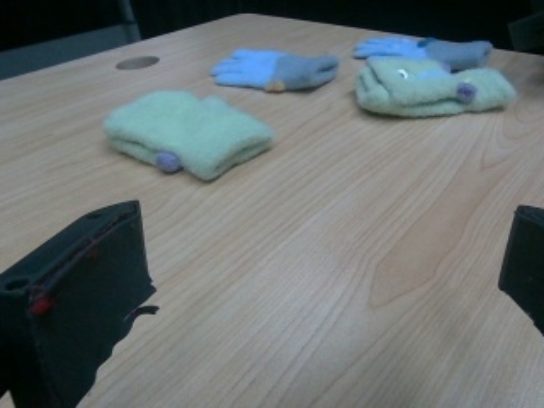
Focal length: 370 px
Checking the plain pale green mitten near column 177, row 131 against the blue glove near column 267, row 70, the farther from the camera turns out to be the blue glove.
